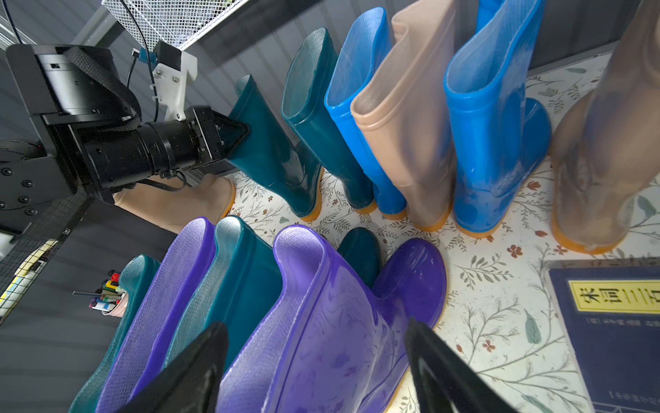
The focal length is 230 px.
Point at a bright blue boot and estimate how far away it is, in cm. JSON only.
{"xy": [500, 125], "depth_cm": 18.4}
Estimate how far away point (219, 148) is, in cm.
29.7
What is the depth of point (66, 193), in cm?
20.7
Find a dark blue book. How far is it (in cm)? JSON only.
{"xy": [592, 311], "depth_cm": 25.1}
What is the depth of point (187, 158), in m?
0.29
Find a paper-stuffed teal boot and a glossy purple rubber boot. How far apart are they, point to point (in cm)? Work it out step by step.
Paper-stuffed teal boot: pixel (283, 167), depth ≈ 43.6 cm
Glossy purple rubber boot: pixel (321, 357), depth ≈ 15.0 cm
Difference across the image ≈ 17.1 cm
Depth difference = 43.6 − 15.0 = 28.6 cm
Straight-line distance = √(difference across the image² + depth difference²) = √(17.1² + 28.6²) = 33.3 cm
